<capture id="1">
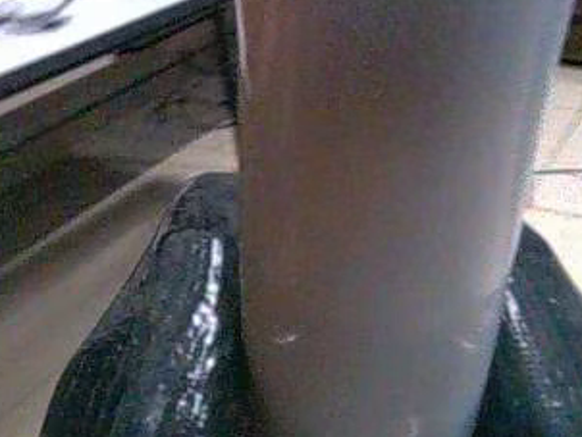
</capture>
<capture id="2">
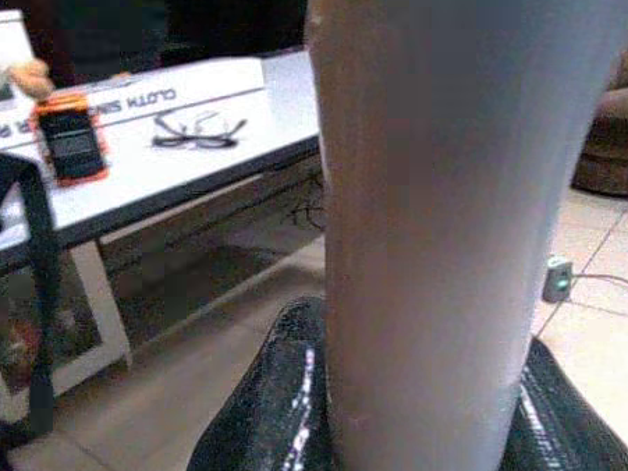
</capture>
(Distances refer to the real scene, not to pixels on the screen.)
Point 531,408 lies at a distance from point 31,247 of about 52 centimetres.
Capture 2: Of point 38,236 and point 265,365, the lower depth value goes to point 265,365.
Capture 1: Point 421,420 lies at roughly 6 centimetres from the camera.
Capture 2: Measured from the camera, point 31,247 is 51 centimetres away.
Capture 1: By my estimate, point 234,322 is 7 centimetres from the camera.
